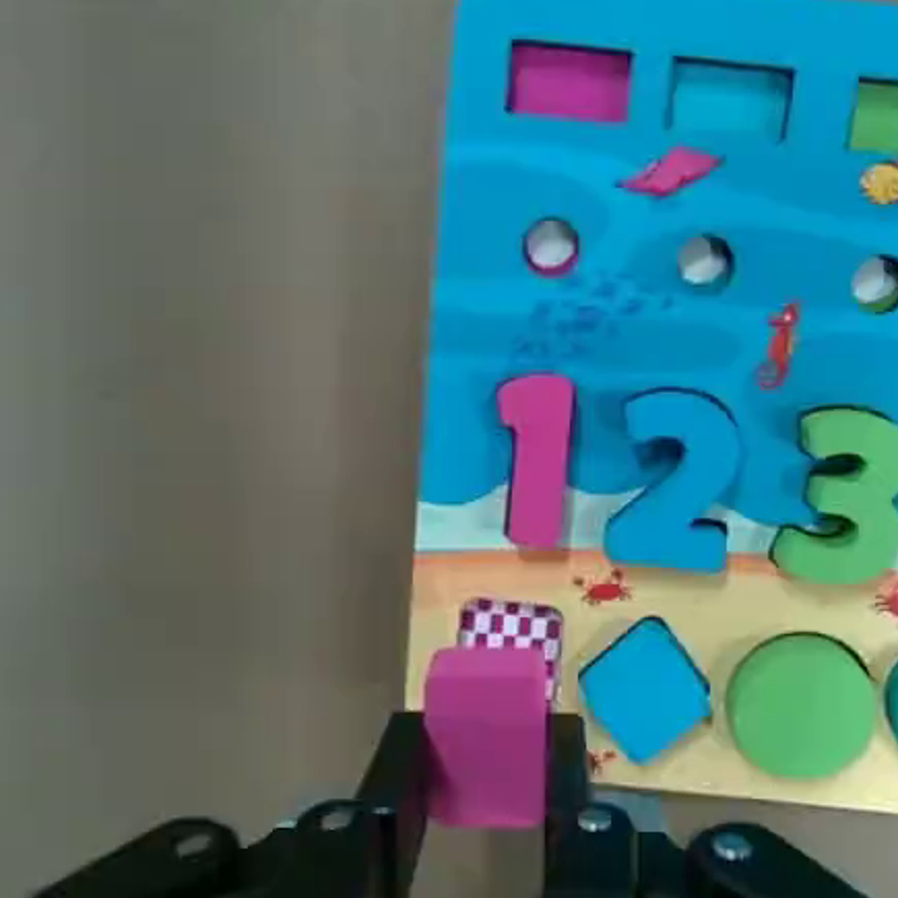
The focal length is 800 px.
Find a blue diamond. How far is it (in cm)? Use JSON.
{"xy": [643, 686], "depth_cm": 17.7}
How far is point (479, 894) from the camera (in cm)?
20.6
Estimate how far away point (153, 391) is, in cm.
17.9
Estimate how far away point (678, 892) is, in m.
0.10
